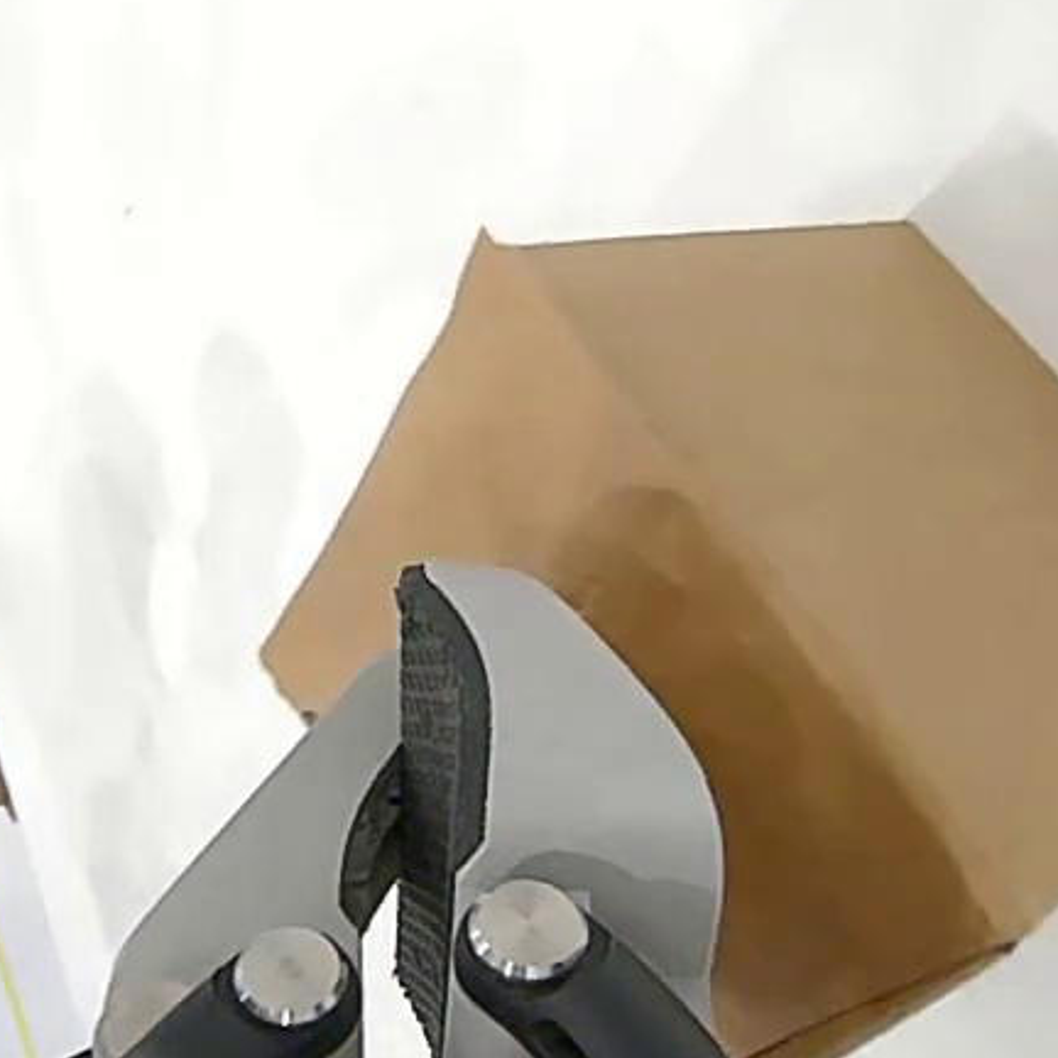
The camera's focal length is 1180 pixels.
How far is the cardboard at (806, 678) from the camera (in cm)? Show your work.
Physical span: about 8.6 cm
Edges: (454, 306), (1034, 919)
Apparent span = sqrt((1034 - 454)^2 + (919 - 306)^2) = 844 px
Distance from the camera = focal length * physical span / apparent span = 1180 * 8.6 / 844 = 12.0 cm
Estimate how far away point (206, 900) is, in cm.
9.4
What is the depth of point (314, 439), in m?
0.296
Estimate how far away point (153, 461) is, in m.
0.368
